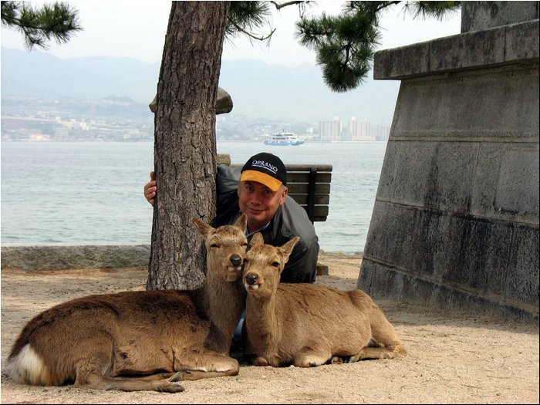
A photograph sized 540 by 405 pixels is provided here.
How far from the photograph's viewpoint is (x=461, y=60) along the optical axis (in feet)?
21.3

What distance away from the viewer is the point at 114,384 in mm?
4855

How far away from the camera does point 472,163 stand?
6195mm

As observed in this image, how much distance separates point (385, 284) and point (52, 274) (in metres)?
4.46

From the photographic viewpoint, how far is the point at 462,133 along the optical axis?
6543 millimetres

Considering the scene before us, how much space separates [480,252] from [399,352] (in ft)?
3.30

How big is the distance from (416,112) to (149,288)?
2880 millimetres

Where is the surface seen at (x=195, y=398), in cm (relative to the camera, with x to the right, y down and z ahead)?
(-41, 109, 458)

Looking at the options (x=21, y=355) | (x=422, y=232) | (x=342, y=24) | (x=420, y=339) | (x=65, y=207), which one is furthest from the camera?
(x=65, y=207)

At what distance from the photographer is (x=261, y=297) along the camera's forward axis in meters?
5.20

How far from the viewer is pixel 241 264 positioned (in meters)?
5.27

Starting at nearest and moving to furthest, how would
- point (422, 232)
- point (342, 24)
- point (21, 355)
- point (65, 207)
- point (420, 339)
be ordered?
1. point (21, 355)
2. point (420, 339)
3. point (422, 232)
4. point (342, 24)
5. point (65, 207)

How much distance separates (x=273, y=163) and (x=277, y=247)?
72 centimetres

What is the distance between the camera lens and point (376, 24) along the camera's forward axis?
1257 centimetres

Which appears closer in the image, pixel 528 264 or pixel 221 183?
pixel 528 264

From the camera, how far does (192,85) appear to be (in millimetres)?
6816

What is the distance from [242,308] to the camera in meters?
5.57

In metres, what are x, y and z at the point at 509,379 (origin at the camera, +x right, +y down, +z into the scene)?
(1.37, 1.01, 4.70)

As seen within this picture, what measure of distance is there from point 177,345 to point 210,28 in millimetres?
2841

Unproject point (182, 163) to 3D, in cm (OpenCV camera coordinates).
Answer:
(-72, -32, 676)

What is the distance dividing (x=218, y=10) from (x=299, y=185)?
3640 mm

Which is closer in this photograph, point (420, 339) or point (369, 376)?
point (369, 376)

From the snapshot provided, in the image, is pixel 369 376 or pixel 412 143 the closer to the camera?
pixel 369 376
